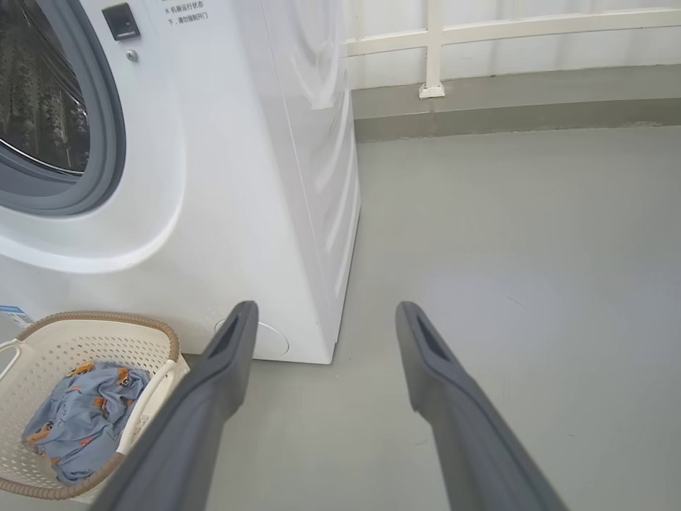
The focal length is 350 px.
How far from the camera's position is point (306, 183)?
0.365 m

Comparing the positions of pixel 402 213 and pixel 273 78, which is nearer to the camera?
pixel 273 78

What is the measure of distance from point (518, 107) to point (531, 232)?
441mm

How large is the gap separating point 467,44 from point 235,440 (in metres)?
1.230

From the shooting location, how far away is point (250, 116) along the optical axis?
0.261 metres

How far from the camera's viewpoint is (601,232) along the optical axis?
66.6 centimetres

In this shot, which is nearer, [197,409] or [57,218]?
[197,409]

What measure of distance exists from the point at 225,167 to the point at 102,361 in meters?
0.453

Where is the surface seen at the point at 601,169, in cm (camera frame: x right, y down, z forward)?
(58.4, -19.3, 80.7)

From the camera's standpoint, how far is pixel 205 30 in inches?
8.79

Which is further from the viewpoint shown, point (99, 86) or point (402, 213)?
point (402, 213)

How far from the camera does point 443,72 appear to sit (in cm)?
115.2

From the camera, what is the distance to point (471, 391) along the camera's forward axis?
70 mm

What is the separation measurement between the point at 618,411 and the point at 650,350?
0.113 metres

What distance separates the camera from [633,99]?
89.2cm

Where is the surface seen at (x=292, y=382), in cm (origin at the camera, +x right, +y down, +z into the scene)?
(-7.2, 19.1, 52.0)

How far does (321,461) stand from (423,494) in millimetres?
123

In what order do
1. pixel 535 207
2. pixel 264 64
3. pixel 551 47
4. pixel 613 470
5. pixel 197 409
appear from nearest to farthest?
pixel 197 409 < pixel 264 64 < pixel 613 470 < pixel 535 207 < pixel 551 47

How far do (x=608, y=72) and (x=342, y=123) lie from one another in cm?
96.3

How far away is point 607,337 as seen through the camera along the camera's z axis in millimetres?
511

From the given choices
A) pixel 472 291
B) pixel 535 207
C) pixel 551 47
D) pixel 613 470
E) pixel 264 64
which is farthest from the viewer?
pixel 551 47

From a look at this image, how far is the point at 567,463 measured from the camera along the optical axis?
1.326ft

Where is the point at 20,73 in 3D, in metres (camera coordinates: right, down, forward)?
(-0.512, -0.293, 0.501)
